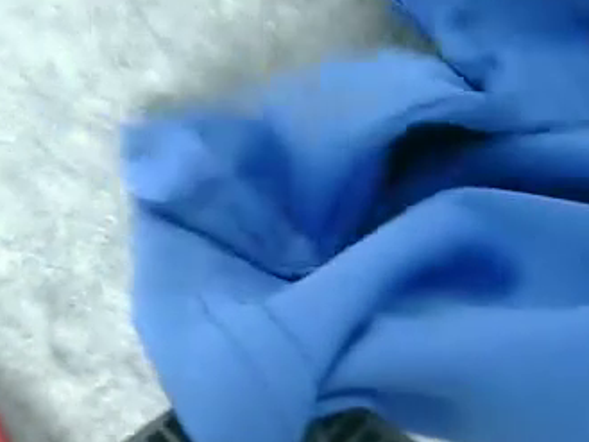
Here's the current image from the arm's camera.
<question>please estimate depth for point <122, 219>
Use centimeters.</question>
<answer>27.1</answer>
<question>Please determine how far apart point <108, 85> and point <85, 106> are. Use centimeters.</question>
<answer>1.1</answer>
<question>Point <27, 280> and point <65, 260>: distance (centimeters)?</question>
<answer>1.5</answer>
